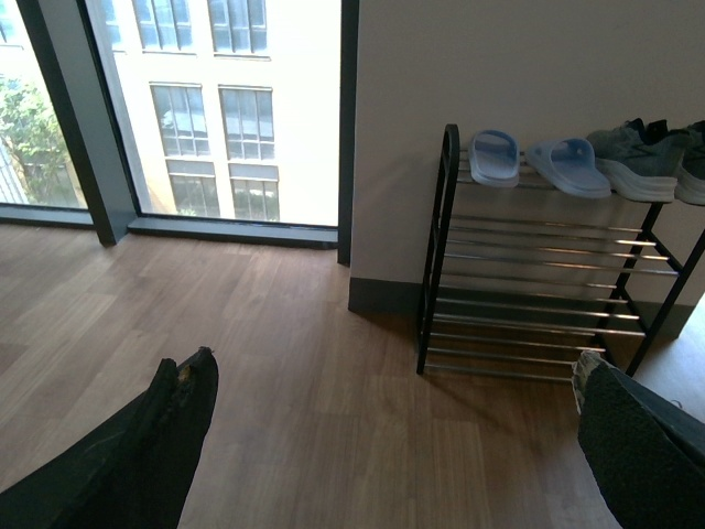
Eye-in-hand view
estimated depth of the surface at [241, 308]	47.7 inches
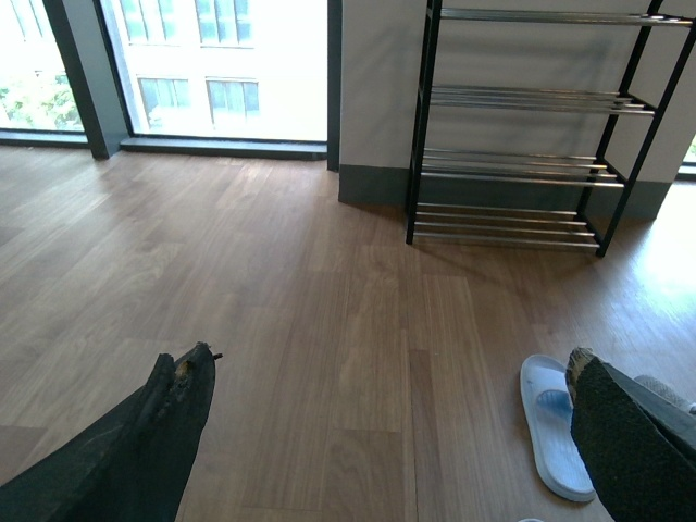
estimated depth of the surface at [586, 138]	46.2 inches
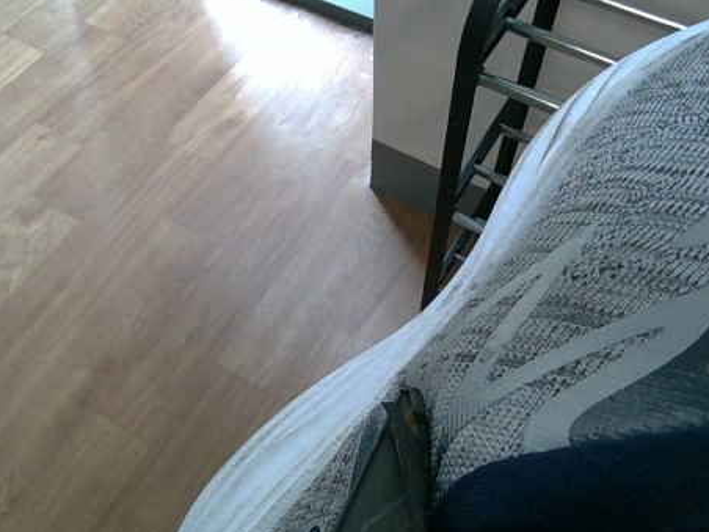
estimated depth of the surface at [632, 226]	4.0 inches
